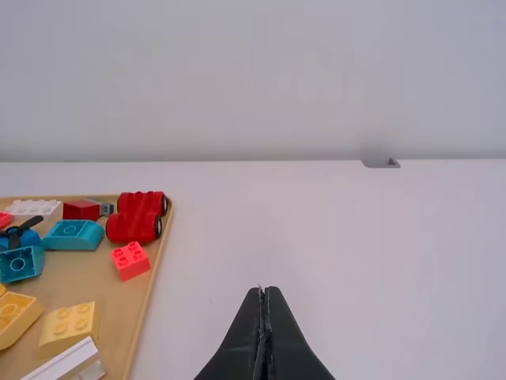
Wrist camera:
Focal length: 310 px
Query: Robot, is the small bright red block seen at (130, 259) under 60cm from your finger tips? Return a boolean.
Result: True
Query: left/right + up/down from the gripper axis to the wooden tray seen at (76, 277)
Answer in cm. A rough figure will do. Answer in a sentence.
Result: The alignment correction needed for the wooden tray seen at (76, 277) in the tool frame is 20cm to the left and 16cm down.
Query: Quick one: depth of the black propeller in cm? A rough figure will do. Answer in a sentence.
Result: The black propeller sits 35cm from the camera.
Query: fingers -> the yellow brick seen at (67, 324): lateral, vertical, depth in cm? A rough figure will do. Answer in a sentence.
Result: The displacement from the fingertips to the yellow brick seen at (67, 324) in the end-effector frame is 17cm to the left, 15cm down and 12cm forward.
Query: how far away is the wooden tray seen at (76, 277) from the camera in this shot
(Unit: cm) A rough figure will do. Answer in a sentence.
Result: From where the picture was taken, the wooden tray is about 33cm away.
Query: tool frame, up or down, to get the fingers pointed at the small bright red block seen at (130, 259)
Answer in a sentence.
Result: In the gripper's frame, pointing straight at the small bright red block seen at (130, 259) requires the gripper to move down.
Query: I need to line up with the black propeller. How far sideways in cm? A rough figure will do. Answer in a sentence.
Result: To be in line with the black propeller, the fingertips should slide 28cm to the left.
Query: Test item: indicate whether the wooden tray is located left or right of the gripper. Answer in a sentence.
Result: The wooden tray is positioned to the gripper's left.
